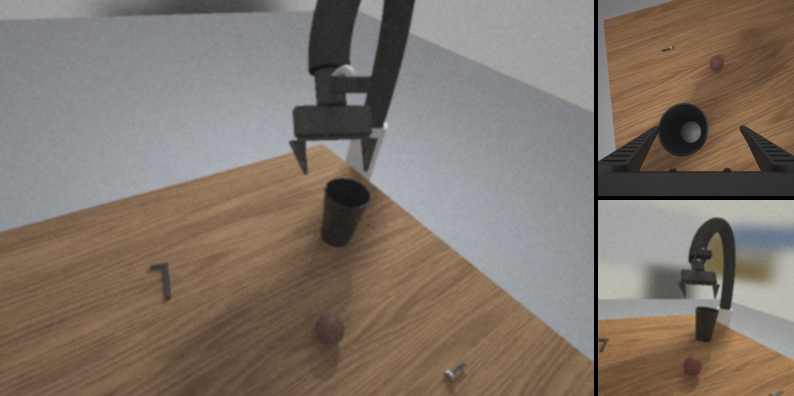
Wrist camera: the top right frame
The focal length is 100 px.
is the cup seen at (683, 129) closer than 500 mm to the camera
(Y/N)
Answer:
Y
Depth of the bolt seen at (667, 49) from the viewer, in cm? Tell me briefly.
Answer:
Measured from the camera, the bolt seen at (667, 49) is 36.0 cm away.
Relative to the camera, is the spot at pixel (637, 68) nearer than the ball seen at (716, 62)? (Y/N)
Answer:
N
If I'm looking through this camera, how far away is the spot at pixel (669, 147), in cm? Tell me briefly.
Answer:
The z-distance from the camera to the spot at pixel (669, 147) is 15.8 cm.
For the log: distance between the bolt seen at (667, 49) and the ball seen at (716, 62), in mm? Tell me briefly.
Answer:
distance from the bolt seen at (667, 49) to the ball seen at (716, 62) is roughly 187 mm
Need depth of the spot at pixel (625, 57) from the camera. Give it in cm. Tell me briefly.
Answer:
The spot at pixel (625, 57) is at a depth of 37.0 cm.
